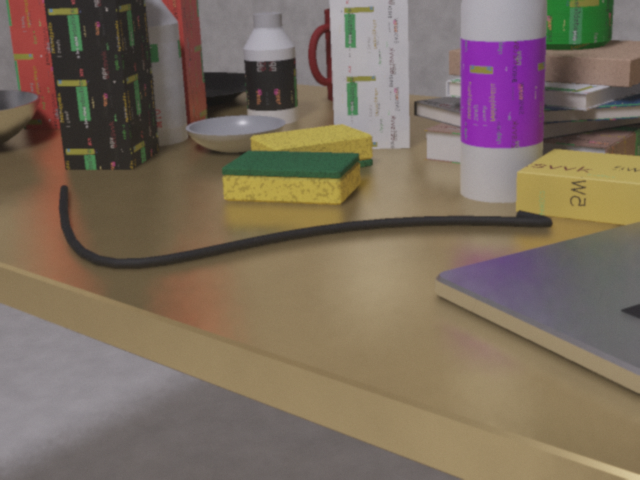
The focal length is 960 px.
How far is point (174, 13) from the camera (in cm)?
96.9
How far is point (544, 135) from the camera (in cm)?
76.5
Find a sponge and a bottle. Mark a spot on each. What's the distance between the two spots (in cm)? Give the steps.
Sponge: pixel (291, 177), depth: about 70.8 cm
Bottle: pixel (270, 69), depth: about 98.8 cm
Offset across the image: about 13.3 cm
Depth offset = 98.8 - 70.8 = 28.0 cm
Total distance = sqrt(offset across the image^2 + depth offset^2) = sqrt(13.3^2 + 28.0^2) = 31.0 cm
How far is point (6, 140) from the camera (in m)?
0.95
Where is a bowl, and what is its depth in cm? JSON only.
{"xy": [233, 127], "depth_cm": 94.1}
